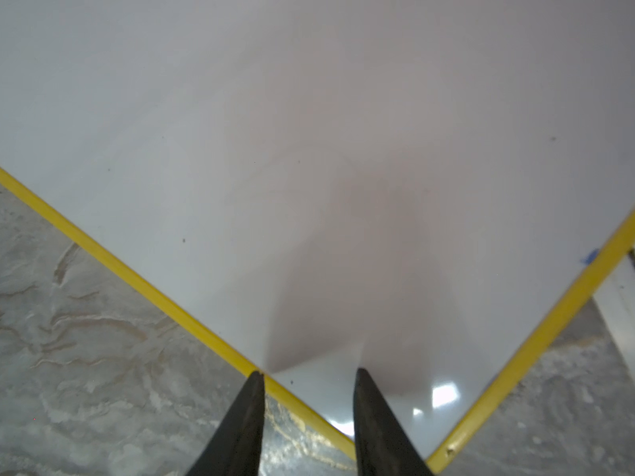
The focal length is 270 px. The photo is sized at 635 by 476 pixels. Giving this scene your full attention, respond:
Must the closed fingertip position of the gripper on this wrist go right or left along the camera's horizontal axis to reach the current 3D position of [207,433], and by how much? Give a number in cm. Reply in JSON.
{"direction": "left", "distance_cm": 4.7}

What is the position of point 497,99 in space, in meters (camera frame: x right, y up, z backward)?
(0.057, 0.041, -0.085)

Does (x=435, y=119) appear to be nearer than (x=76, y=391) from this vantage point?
Yes

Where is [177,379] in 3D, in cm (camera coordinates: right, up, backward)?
(-6.3, -5.9, -11.9)

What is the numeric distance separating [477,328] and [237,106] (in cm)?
11.4

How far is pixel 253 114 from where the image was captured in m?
0.098

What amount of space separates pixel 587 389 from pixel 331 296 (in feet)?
0.299

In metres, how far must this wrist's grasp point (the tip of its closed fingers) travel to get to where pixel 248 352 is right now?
0.031

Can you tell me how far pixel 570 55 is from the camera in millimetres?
81

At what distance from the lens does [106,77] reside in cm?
10.5

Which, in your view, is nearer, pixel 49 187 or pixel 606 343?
pixel 606 343

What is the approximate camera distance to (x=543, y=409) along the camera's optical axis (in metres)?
0.096

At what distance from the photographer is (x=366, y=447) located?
3.18 inches

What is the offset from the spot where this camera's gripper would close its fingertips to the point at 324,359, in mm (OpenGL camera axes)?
(4, 5, -10)

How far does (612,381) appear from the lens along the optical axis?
0.092 metres

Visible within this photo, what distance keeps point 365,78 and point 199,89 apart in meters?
0.062

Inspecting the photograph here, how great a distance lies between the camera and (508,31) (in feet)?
0.271

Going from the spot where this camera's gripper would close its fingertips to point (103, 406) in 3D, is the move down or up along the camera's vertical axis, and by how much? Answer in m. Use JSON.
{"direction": "down", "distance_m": 0.027}

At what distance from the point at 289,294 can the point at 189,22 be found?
0.104 meters

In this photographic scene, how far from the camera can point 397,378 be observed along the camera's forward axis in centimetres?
10.1

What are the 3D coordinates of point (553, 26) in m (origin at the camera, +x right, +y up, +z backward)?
(0.070, 0.059, -0.081)

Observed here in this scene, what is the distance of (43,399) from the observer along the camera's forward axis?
0.133 m

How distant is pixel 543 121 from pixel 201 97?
4.58 inches

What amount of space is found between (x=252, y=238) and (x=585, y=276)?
0.372 ft

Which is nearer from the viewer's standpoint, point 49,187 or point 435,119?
point 435,119
